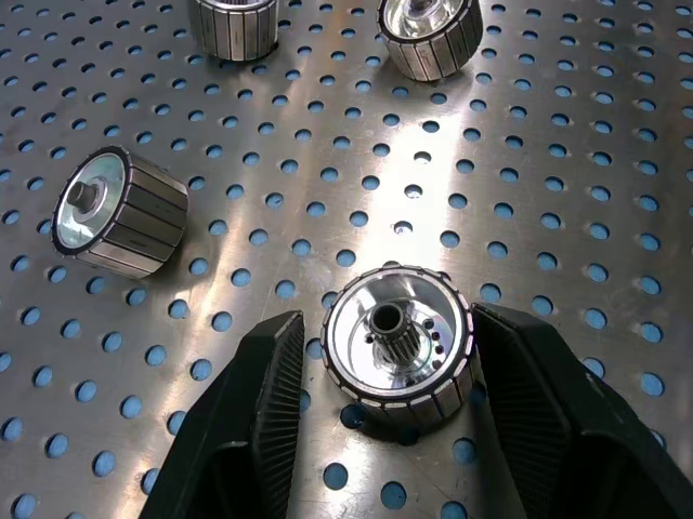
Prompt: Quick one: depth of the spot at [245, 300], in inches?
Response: Somewhere near 5.0 in.

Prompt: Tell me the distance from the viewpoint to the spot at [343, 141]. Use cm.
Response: Looks like 15.3 cm.

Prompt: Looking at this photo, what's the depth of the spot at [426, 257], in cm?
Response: Estimated at 12.7 cm.

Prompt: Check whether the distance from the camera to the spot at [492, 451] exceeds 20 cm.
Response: Nope.

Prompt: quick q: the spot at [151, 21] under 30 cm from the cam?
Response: Yep.

